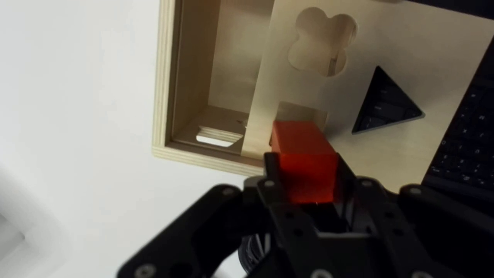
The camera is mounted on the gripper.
Question: Could you tell me the width of the red rectangular block in meters? Just the number.
Answer: 0.031

